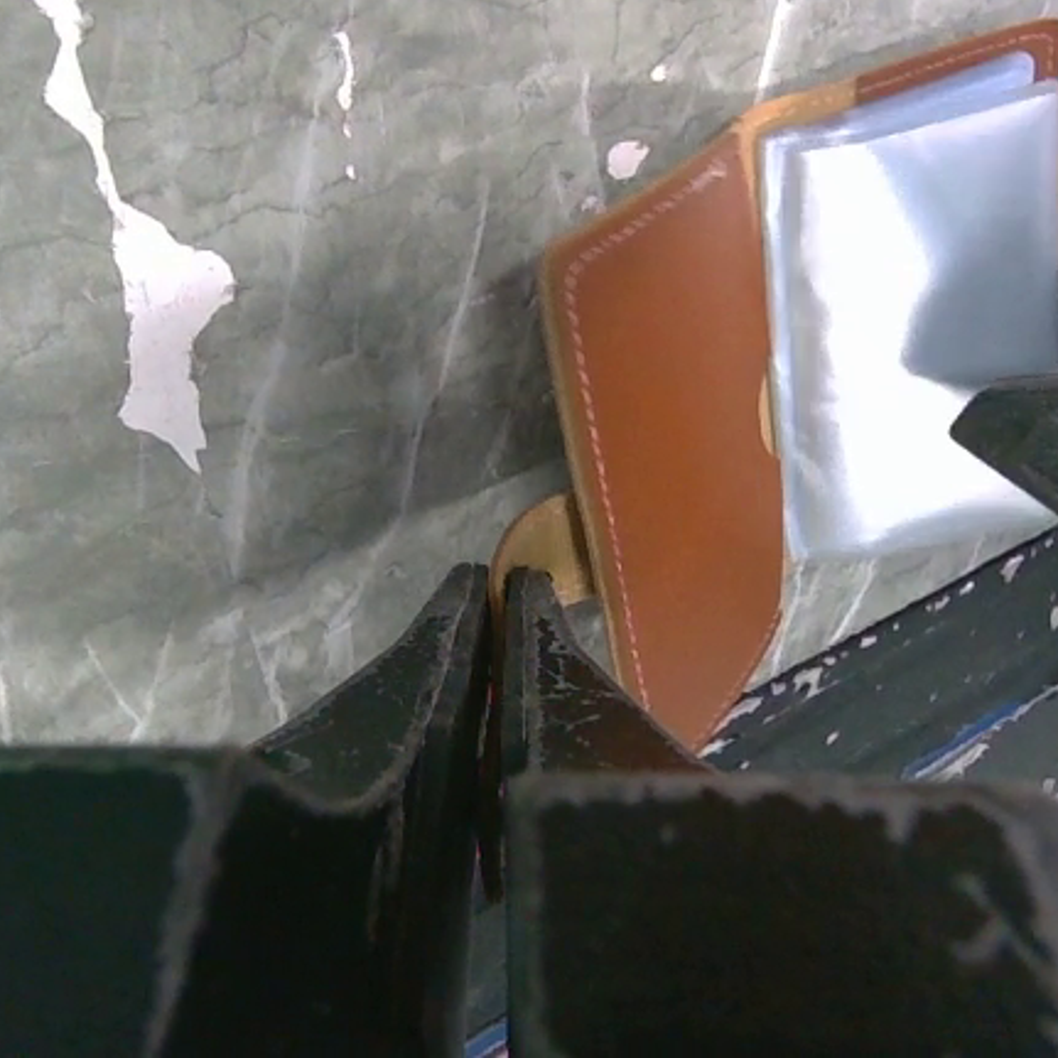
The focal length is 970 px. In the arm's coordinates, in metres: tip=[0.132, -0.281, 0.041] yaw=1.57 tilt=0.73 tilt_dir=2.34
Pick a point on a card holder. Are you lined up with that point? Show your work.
Card holder: at (651, 290)
Where the gripper would land if lowered vertically: (450, 518)
Gap right in the picture ≈ 0.020 m
Gap up in the picture ≈ 0.044 m
Picture right, in the arm's axes = (cos(yaw), sin(yaw)) = (cos(1.57), sin(1.57)) = (0.001, 1.000)
Picture up, in the arm's axes = (-sin(yaw), cos(yaw)) = (-1.000, 0.001)
Move = gap right × picture right + gap up × picture up = 0.020 × (0.001, 1.000) + 0.044 × (-1.000, 0.001) = (-0.044, 0.020) m
Target = tip + move = (0.132, -0.281) + (-0.044, 0.020) = (0.088, -0.261) m
Length of the move = √((-0.044)² + 0.020²) = 0.048 m
Lined up (within 0.02 m)? 0.048 ≥ 0.02, so no
